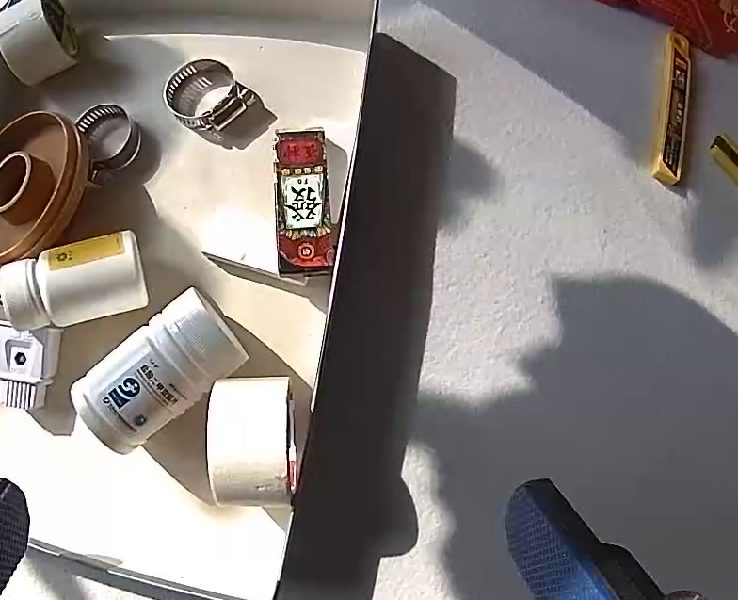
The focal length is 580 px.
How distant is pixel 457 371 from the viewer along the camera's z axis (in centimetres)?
26.7

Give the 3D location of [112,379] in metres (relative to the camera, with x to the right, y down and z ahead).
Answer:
(-0.102, 0.032, 0.215)

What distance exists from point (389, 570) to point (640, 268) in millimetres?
193

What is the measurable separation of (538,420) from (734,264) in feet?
0.488

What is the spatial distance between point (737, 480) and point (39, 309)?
1.184ft

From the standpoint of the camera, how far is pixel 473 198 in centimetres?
28.1

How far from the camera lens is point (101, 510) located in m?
0.245

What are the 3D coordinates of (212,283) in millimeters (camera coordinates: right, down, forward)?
(-73, -8, 264)

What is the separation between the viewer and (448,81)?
0.955ft

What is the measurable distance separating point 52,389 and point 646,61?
376 millimetres

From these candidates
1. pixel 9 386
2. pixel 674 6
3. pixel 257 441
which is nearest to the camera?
pixel 257 441

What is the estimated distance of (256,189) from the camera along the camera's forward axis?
27.2 centimetres

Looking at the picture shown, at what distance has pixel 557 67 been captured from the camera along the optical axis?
0.295 meters

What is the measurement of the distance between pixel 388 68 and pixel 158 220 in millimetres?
143

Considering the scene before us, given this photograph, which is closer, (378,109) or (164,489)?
(164,489)

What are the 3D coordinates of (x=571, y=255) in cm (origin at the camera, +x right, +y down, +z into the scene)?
(10.2, -2.2, 27.8)

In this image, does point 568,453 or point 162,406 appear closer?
point 162,406

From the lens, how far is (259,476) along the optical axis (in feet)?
0.671

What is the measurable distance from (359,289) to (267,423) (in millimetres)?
88

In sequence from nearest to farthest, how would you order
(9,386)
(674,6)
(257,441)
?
(257,441) → (9,386) → (674,6)

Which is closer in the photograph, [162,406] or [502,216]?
[162,406]

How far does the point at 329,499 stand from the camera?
256mm

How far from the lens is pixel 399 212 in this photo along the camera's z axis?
0.278m
